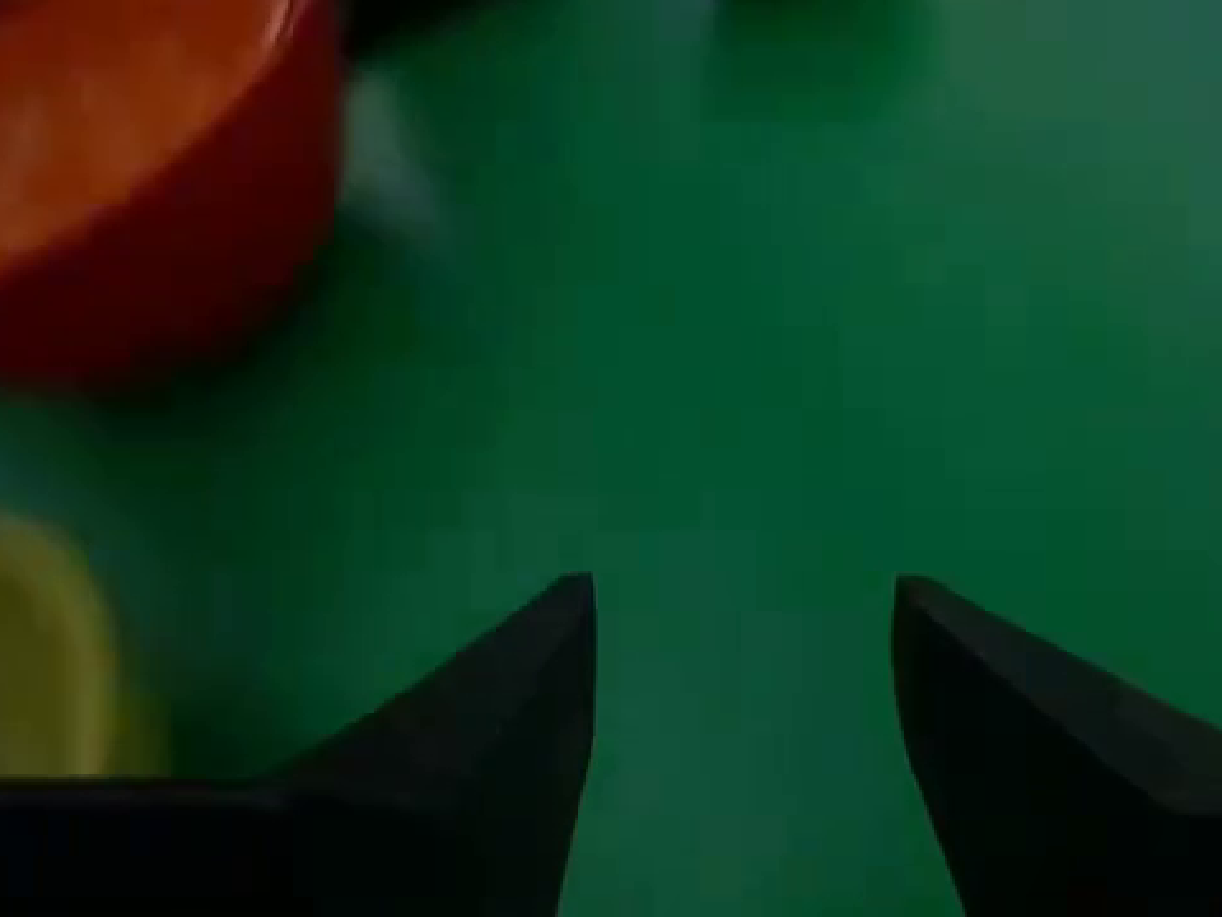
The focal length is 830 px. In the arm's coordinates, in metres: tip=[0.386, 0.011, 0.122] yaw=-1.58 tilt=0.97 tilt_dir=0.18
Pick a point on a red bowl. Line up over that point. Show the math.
Red bowl: pixel (95, 138)
Spot straight below the gripper: (842, 801)
Error right in the picture ≈ -0.284 m
Error up in the picture ≈ 0.271 m
Picture right, in the arm's axes = (cos(yaw), sin(yaw)) = (cos(-1.58), sin(-1.58)) = (-0.009, -1.000)
Picture up, in the arm's axes = (-sin(yaw), cos(yaw)) = (1.000, -0.009)
Move = error right * picture right + error up * picture up = -0.284 * (-0.009, -1.000) + 0.271 * (1.000, -0.009) = (0.274, 0.282) m
Target = tip + move = (0.386, 0.011) + (0.274, 0.282) = (0.660, 0.293) m
Distance to move = sqrt(0.274^2 + 0.282^2) = 0.393 m
Lined up to begin with (within 0.02 m)? 0.393 >= 0.02, so no
